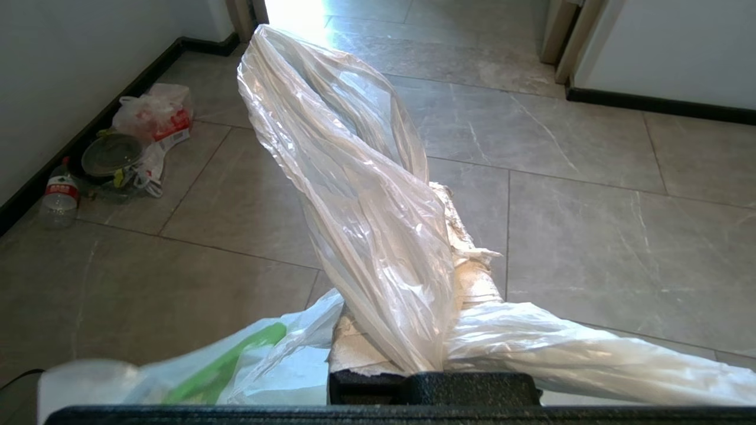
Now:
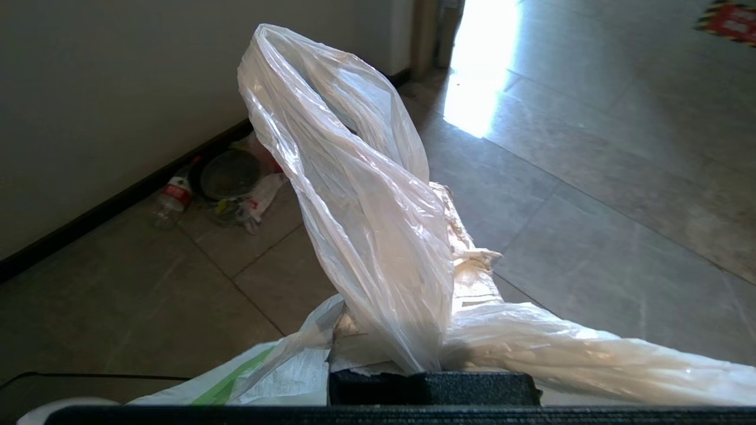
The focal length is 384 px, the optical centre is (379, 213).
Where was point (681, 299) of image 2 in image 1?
[600, 177]
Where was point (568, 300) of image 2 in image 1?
[516, 190]
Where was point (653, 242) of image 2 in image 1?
[575, 141]
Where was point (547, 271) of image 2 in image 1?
[496, 173]
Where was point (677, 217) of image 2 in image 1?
[591, 121]
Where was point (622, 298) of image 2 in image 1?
[557, 183]
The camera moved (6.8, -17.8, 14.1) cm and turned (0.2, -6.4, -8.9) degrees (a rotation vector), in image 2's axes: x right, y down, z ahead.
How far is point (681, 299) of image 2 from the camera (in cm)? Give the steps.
Same point in image 1: (600, 177)
Lens distortion: small
With the camera's turn undone = (600, 177) rotated by (-0.2, 6.4, 8.9) degrees = (664, 216)
Disparity in y = 216 - 299 = -83 px
Pixels from centre = 216 - 213 = 3 px
Depth = (focal length · move down - pixels from centre · move ahead) / disparity = (384 · (-17.8) - 3 · 14.1) / (-83) = (-6835.2 - 42.3) / (-83) = -6877.5 / (-83) = 82.9 cm
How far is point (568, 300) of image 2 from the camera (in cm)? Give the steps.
Same point in image 1: (516, 190)
Lens distortion: small
With the camera's turn undone = (516, 190) rotated by (-0.2, 6.4, 8.9) degrees = (568, 216)
Disparity in y = 216 - 300 = -84 px
Pixels from centre = 216 - 213 = 3 px
Depth = (focal length · move down - pixels from centre · move ahead) / disparity = (384 · (-17.8) - 3 · 14.1) / (-84) = (-6835.2 - 42.3) / (-84) = -6877.5 / (-84) = 81.9 cm
